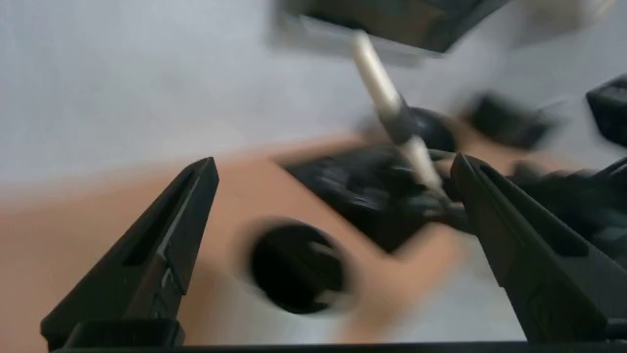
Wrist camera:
Camera-to-holder at pixel x=293, y=265 range in inches? Answer in a sentence.
From the viewpoint of this photo, the holder at pixel x=293, y=265 is 14.0 inches away.
What's the camera's distance to point x=59, y=40 in inches? Answer in a sentence.
The camera sees point x=59, y=40 at a depth of 19.7 inches.
How far away from the viewer does the bench at pixel x=79, y=226 sit in inches? Answer in a sentence.
The bench at pixel x=79, y=226 is at a depth of 20.2 inches.
Tell me how far into the scene point x=36, y=268 sits, measured from the camera. In inches, please. Answer in a sentence.
From the viewpoint of this photo, point x=36, y=268 is 17.2 inches away.
Depth estimate for point x=300, y=15, please. In inches, please. Answer in a sentence.
The camera sees point x=300, y=15 at a depth of 24.5 inches.
Tell me the distance between the bench at pixel x=79, y=226 and the holder at pixel x=293, y=265. In inches, please. Answer in a sentence.
The distance from the bench at pixel x=79, y=226 to the holder at pixel x=293, y=265 is 15.4 inches.
